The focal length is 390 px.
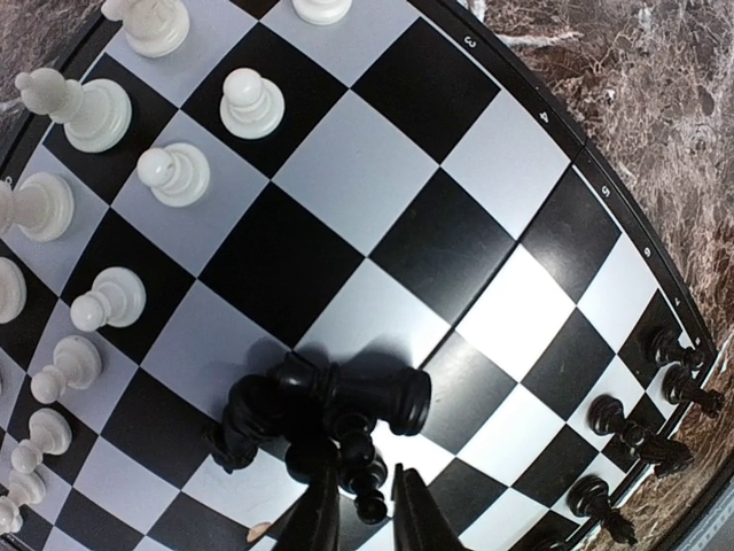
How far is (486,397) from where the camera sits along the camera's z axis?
115 mm

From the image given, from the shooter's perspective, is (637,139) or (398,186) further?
(637,139)

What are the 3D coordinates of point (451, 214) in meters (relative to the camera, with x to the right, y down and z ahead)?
(0.026, -0.017, 0.104)

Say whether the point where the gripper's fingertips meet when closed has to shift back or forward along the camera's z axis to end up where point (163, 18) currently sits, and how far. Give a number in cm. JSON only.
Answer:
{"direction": "back", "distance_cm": 1.8}

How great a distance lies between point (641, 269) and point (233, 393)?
5.55 inches

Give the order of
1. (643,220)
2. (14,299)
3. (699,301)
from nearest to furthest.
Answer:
(14,299) < (643,220) < (699,301)

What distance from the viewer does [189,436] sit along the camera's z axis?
103 millimetres

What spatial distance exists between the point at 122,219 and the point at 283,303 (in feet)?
0.162

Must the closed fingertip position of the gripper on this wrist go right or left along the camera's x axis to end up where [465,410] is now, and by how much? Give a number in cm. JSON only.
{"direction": "right", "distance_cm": 3.1}

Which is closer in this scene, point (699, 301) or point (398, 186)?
point (398, 186)

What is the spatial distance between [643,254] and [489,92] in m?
0.082

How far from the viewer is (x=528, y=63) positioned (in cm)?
11.6

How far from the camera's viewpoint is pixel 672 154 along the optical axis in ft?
0.432

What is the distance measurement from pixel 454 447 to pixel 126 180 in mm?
125

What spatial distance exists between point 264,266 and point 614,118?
14.2 centimetres

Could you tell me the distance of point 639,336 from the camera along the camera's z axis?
0.123 meters

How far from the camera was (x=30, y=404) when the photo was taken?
0.094 m

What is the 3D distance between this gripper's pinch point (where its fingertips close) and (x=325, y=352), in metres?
0.037

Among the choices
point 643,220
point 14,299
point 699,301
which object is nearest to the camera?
point 14,299

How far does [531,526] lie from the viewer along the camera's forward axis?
0.432 ft

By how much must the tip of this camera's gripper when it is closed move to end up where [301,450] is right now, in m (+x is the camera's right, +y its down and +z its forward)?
(-0.018, -0.007, 0.007)

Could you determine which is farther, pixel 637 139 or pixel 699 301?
pixel 699 301

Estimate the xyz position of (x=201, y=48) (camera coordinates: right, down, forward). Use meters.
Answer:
(-0.041, -0.060, 0.086)

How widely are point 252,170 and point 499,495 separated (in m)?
0.137

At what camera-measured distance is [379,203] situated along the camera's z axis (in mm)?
101

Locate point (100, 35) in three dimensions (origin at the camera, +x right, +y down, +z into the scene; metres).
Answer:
(-0.073, -0.069, 0.080)

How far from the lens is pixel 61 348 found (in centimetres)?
8.7
